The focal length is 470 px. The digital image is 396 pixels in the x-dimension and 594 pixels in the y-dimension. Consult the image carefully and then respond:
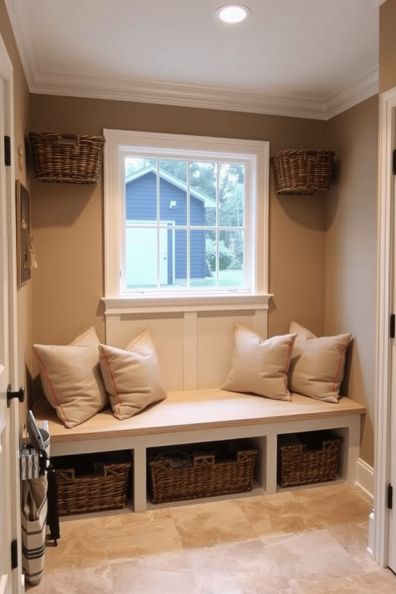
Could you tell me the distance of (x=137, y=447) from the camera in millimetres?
2663

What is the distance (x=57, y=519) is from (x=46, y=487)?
334 mm

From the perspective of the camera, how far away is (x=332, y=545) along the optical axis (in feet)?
7.83

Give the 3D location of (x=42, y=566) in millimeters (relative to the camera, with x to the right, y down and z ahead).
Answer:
(-704, 1225, 2149)

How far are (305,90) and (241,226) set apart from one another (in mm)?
991

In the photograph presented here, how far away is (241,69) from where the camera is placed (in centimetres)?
278

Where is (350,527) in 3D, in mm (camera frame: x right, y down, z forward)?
(822, 1242, 2548)

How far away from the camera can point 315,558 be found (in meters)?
2.28

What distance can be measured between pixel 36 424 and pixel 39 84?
6.54ft

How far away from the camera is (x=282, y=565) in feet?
7.30

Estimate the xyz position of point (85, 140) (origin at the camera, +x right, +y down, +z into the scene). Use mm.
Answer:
(-649, -903, 2730)

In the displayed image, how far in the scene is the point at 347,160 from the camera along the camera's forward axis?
3131 mm

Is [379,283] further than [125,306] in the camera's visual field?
No

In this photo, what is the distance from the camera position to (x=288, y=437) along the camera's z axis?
3.16 meters

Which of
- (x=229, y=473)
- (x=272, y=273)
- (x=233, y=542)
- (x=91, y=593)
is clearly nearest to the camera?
(x=91, y=593)

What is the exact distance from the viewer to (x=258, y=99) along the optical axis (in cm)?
319

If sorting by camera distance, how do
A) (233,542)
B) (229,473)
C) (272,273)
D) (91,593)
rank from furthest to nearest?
(272,273) → (229,473) → (233,542) → (91,593)

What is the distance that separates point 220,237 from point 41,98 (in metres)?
1.46

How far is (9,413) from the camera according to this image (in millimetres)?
1731

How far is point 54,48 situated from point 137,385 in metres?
1.92

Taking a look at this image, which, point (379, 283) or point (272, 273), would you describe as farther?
point (272, 273)

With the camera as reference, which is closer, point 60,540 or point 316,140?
point 60,540

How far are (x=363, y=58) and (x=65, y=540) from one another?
9.98 feet
